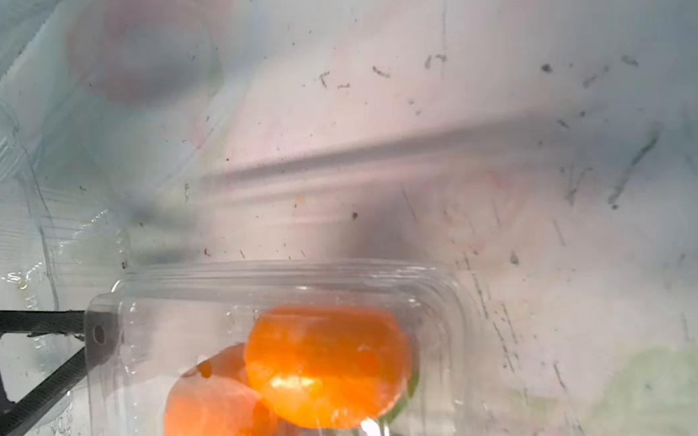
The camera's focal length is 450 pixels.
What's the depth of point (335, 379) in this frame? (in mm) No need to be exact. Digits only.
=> 156
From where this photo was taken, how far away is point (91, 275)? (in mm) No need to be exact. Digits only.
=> 324
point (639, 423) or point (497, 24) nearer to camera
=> point (639, 423)
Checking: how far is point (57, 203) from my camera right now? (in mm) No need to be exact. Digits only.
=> 350
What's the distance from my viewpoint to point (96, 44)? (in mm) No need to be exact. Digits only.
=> 328
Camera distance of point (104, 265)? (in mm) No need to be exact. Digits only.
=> 315
